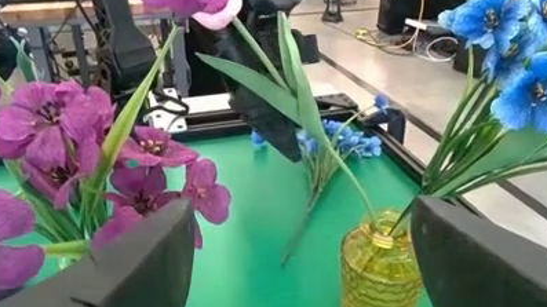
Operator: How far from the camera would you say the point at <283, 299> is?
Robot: About 42.0 centimeters.
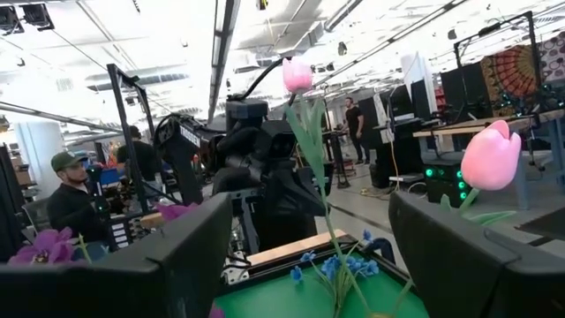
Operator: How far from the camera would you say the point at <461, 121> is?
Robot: About 348.5 centimeters.
